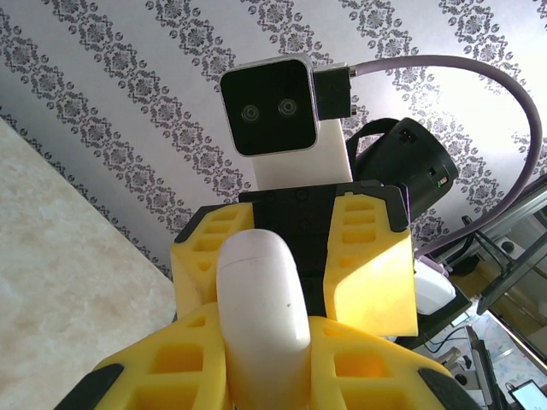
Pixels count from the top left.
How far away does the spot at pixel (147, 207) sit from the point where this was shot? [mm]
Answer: 700 millimetres
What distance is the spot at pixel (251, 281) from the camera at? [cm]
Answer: 7.4 centimetres
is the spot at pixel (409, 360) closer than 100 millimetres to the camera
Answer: Yes
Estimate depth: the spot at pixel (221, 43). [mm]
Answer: 602 millimetres
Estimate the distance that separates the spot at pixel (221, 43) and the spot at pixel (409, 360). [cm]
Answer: 63.8 centimetres
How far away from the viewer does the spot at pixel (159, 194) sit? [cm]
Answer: 69.1 centimetres
